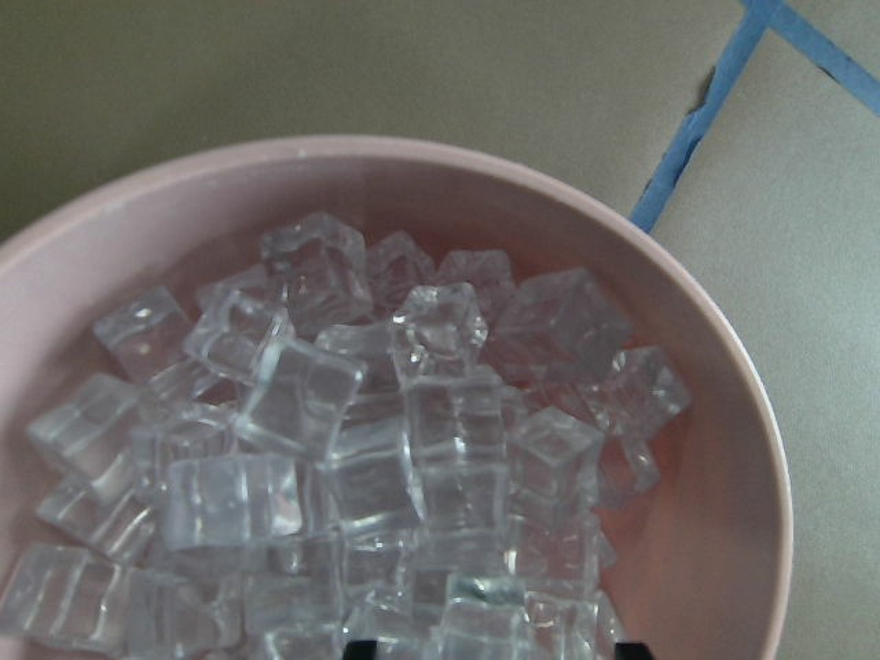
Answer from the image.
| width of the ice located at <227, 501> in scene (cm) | 2 |
